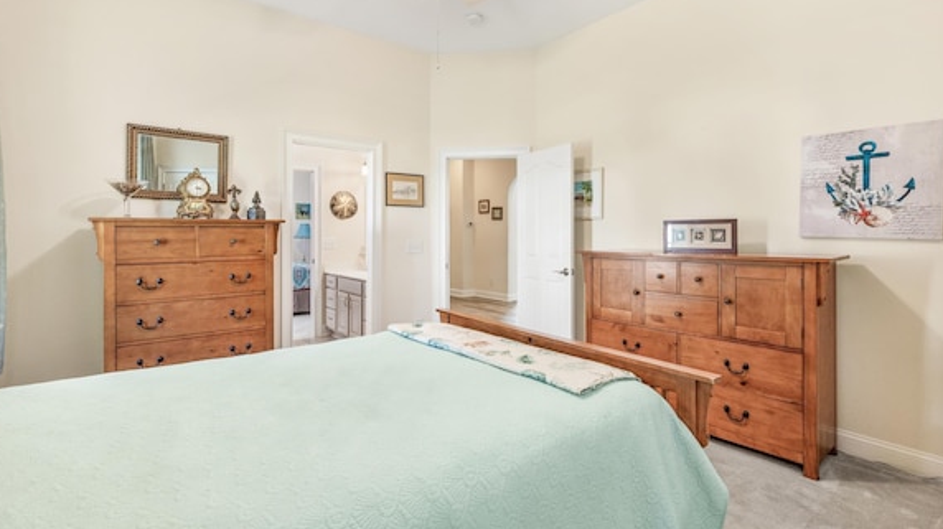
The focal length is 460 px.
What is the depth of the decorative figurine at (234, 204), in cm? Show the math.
Edges: (235, 184), (236, 219)
Actual size ≈ 26.1 cm
Size in the image = sqrt((236 - 235)^2 + (219 - 184)^2) = 35 px
Distance = focal length * actual size / size in the image = 460 * 26.1 / 35 = 343.0 cm
